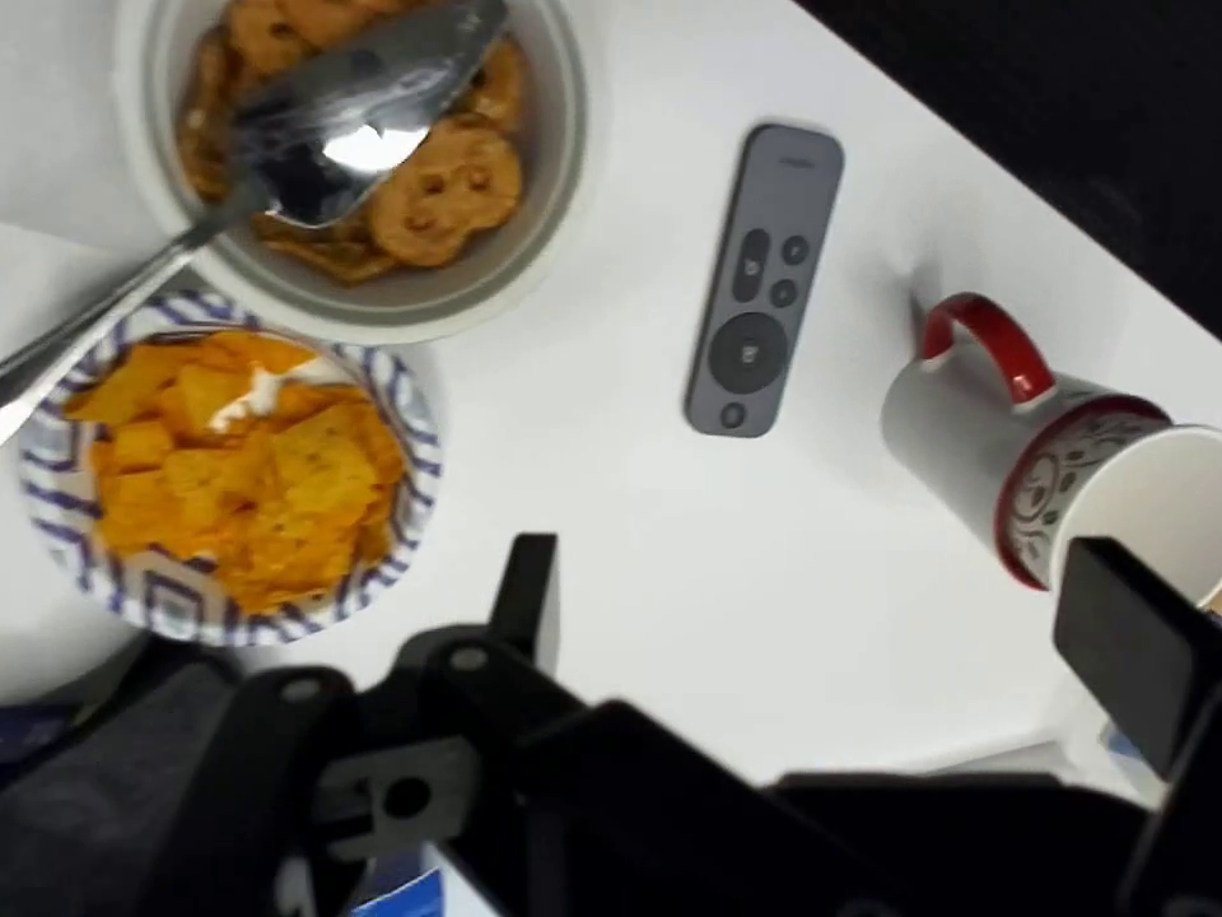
Prompt: How wide is the big round button at [749, 341], so I know how far to open the claw?
Response: Approximately 3.9 centimetres.

Prompt: If you measured straight from the remote control at [788, 180] to the big round button at [749, 341] with a ruler, what would you get?
Response: ~7.3 centimetres

Prompt: how big is the remote control at [788, 180] lengthwise
Response: 13.9 centimetres end to end.

Prompt: what depth is the remote control at [788, 180] at
Response: Roughly 40.5 centimetres from the viewpoint.

Prompt: Camera-to-big round button at [749, 341] range?
Response: The depth is 43.1 centimetres.

